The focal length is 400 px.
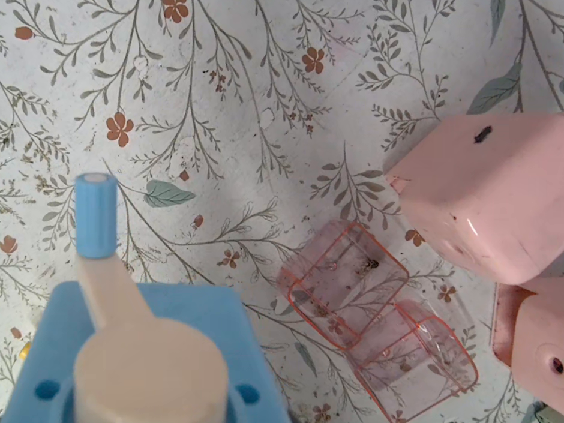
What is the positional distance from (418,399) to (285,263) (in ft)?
0.454

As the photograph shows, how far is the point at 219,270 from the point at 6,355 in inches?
6.30

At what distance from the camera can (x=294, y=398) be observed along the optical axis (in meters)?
0.306

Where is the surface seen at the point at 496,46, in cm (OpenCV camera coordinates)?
(12.2, -9.4, 29.5)

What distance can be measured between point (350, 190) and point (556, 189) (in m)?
0.097

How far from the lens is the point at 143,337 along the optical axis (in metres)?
0.068

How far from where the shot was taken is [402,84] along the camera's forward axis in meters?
0.283

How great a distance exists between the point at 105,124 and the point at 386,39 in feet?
0.586

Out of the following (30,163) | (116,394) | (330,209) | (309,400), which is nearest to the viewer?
(116,394)

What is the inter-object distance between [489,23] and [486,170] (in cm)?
11.5

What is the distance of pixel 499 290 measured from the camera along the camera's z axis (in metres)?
0.328

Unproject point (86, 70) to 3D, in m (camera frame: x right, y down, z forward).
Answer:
(-0.119, -0.082, 0.225)

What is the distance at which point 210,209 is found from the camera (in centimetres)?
26.3

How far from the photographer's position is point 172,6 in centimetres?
23.4

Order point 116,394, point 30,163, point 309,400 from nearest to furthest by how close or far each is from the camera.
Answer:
point 116,394, point 30,163, point 309,400

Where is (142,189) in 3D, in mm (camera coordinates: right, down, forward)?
(-90, -13, 248)

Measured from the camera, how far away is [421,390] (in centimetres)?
33.1

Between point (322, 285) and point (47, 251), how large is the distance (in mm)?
187

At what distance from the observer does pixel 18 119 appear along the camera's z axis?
0.712ft

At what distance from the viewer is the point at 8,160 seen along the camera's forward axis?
0.219 metres

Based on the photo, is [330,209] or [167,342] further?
[330,209]

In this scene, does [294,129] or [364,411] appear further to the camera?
[364,411]
